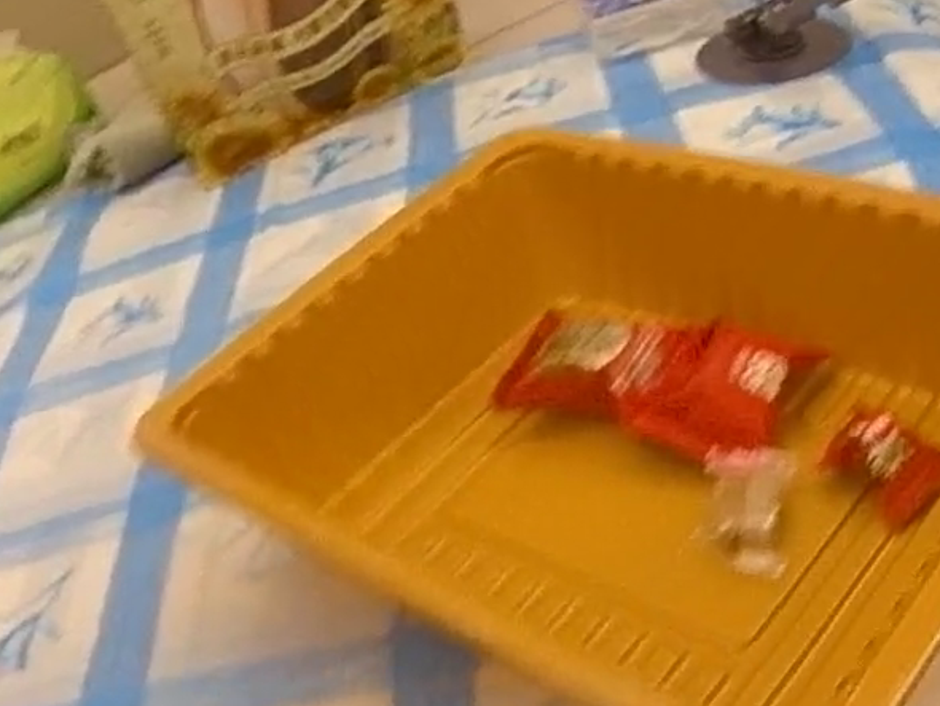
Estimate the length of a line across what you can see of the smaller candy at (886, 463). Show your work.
Actual span ≈ 3.7 cm
Opposite edges: (842, 424), (931, 502)
Span in pixels = √((931 - 842)² + (502 - 424)²) = 118 px
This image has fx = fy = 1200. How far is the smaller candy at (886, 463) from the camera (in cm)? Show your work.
Depth = focal length × actual span / span in pixels = 1200 × 3.7 / 118 = 37.6 cm
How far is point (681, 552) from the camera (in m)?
0.376
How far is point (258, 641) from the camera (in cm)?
40.0
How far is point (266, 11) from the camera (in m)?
0.642
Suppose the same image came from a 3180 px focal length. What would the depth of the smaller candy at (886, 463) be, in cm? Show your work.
Depth = focal length × actual span / span in pixels = 3180 × 3.7 / 118 = 99.7 cm
